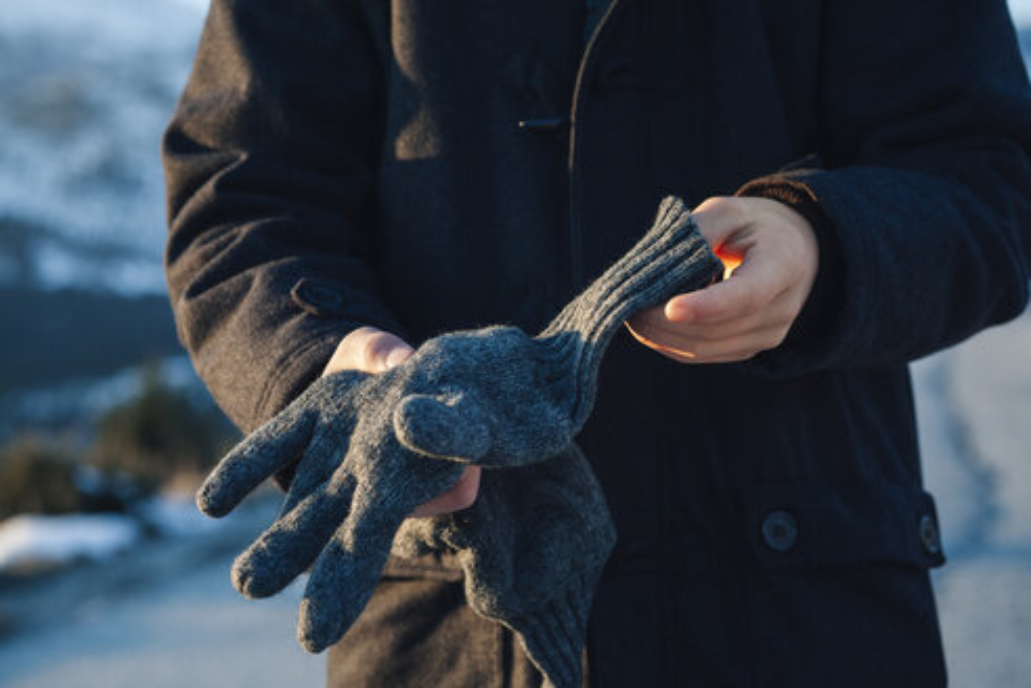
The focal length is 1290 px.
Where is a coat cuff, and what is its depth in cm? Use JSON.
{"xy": [822, 282], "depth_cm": 66.9}
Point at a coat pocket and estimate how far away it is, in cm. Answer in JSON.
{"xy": [841, 525], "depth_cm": 68.8}
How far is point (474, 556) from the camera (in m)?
0.657
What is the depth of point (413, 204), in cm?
76.5
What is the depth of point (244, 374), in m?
0.724
